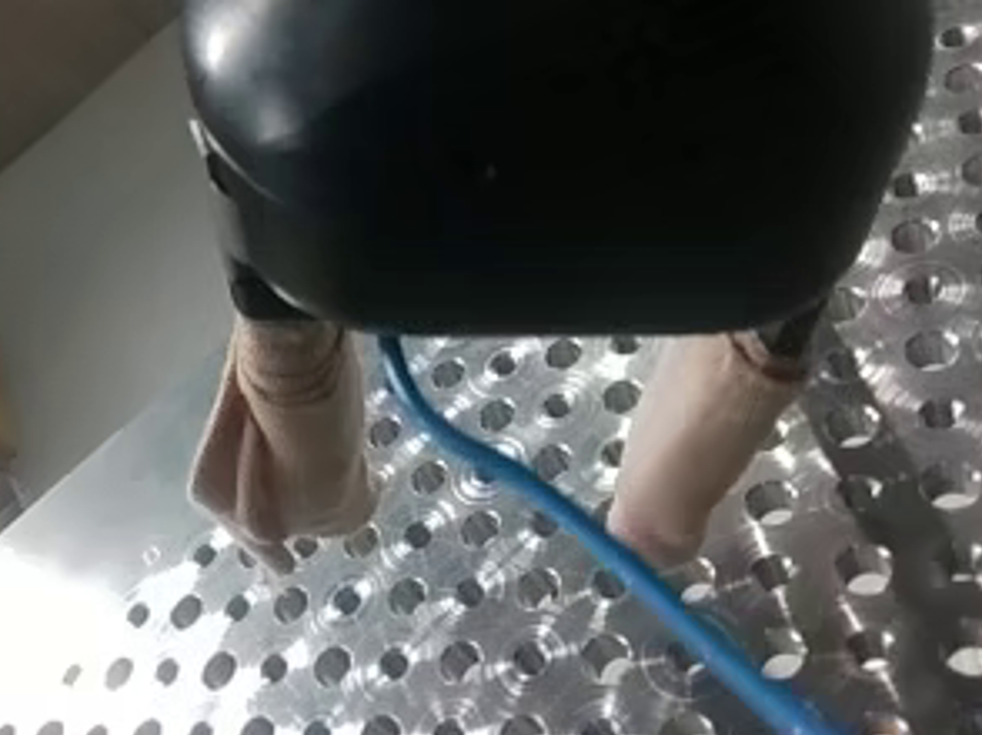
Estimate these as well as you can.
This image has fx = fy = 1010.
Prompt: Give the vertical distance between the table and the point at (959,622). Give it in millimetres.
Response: around 0 mm

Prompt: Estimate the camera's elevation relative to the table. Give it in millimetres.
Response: around 160 mm

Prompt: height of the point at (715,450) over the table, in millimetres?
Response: around 46 mm

